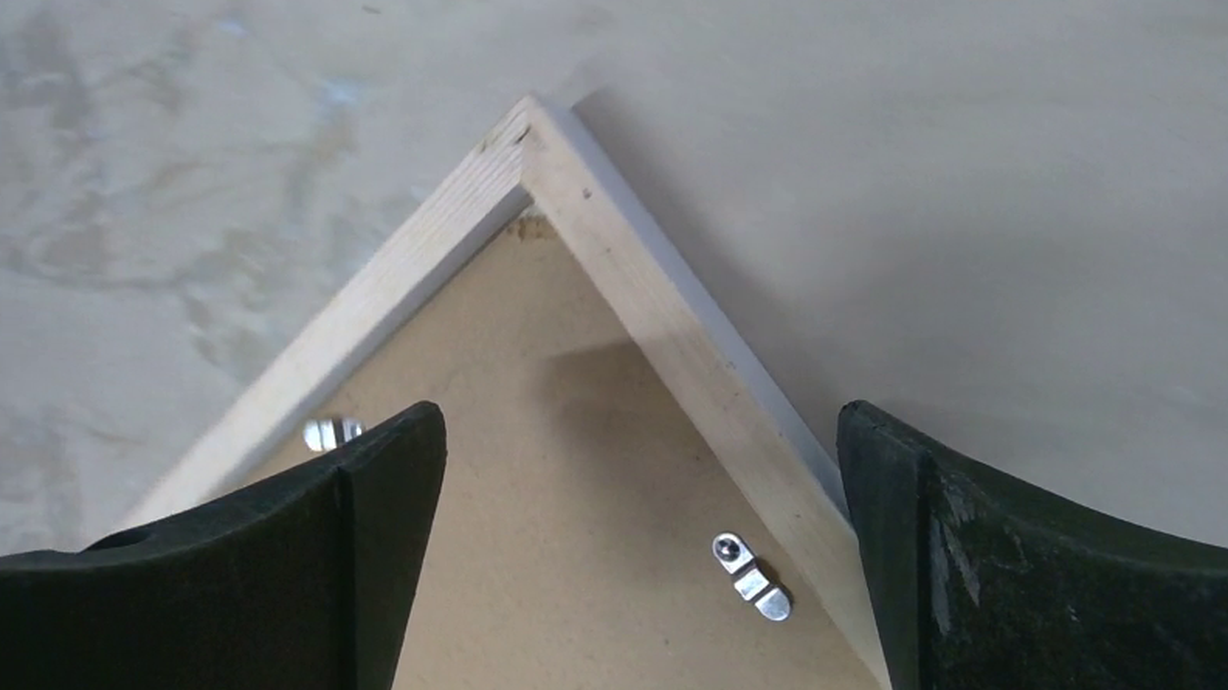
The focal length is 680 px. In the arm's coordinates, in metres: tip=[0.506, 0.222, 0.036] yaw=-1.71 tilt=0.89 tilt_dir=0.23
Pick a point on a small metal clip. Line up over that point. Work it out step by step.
Small metal clip: pixel (758, 591)
Spot straight below the gripper: (666, 405)
Error right in the image ≈ 0.024 m
Error up in the image ≈ -0.043 m
Image right, in the arm's axes = (cos(yaw), sin(yaw)) = (cos(-1.71), sin(-1.71)) = (-0.139, -0.990)
Image up, in the arm's axes = (-sin(yaw), cos(yaw)) = (0.990, -0.139)
Move = error right × image right + error up × image up = 0.024 × (-0.139, -0.990) + (-0.043) × (0.990, -0.139) = (-0.046, -0.018) m
Target = tip + move = (0.506, 0.222) + (-0.046, -0.018) = (0.460, 0.204) m
Length of the move = √((-0.046)² + (-0.018)²) = 0.049 m
Lined up before moving (within 0.02 m)? 0.049 ≥ 0.02, so no
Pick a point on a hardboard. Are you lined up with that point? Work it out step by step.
Hardboard: pixel (582, 611)
Spot straight below the gripper: (666, 405)
Error right in the image ≈ -0.024 m
Error up in the image ≈ -0.057 m
Image right, in the arm's axes = (cos(yaw), sin(yaw)) = (cos(-1.71), sin(-1.71)) = (-0.139, -0.990)
Image up, in the arm's axes = (-sin(yaw), cos(yaw)) = (0.990, -0.139)
Move = error right × image right + error up × image up = -0.024 × (-0.139, -0.990) + (-0.057) × (0.990, -0.139) = (-0.053, 0.032) m
Target = tip + move = (0.506, 0.222) + (-0.053, 0.032) = (0.453, 0.254) m
Length of the move = √((-0.053)² + 0.032²) = 0.062 m
Lined up (within 0.02 m)? 0.062 ≥ 0.02, so no
